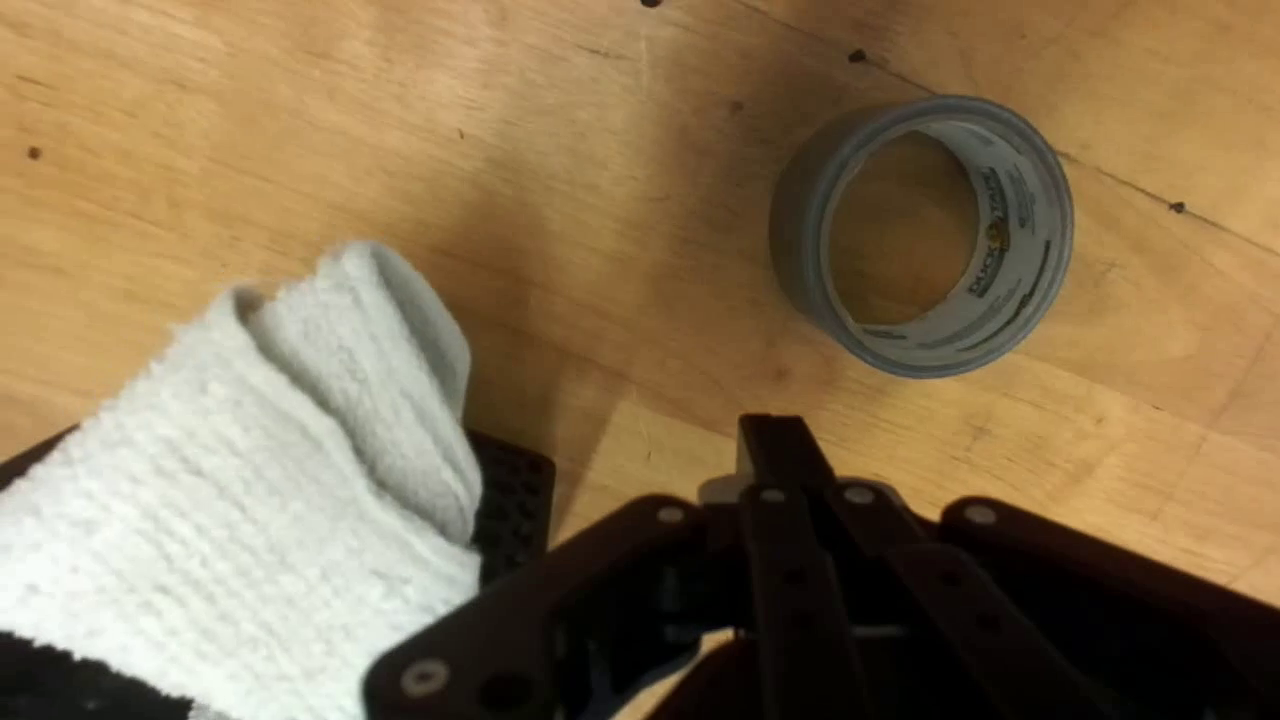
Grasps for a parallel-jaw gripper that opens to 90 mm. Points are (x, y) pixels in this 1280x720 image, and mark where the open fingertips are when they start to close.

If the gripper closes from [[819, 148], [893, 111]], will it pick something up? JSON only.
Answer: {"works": false, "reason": "too_narrow"}

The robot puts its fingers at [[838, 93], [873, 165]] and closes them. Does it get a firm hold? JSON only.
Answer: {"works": true}

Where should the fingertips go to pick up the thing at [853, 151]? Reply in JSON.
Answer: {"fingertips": [[846, 375], [876, 295]]}

